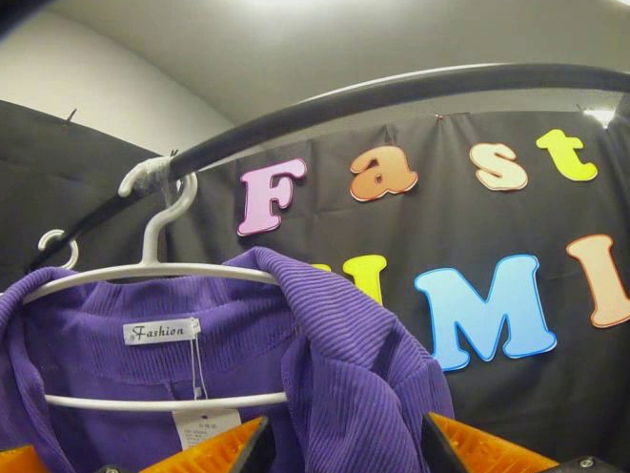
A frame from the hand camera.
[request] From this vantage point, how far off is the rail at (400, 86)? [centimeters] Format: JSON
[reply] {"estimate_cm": 13.4}
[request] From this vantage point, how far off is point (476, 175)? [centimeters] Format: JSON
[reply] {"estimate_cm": 84.6}
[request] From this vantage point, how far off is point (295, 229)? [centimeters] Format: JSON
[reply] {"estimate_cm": 97.2}
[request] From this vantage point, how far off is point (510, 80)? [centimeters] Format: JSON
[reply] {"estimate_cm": 11.4}
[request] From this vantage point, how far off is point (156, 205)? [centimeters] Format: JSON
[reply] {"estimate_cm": 116.0}
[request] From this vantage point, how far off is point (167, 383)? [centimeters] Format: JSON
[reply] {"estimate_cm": 16.4}
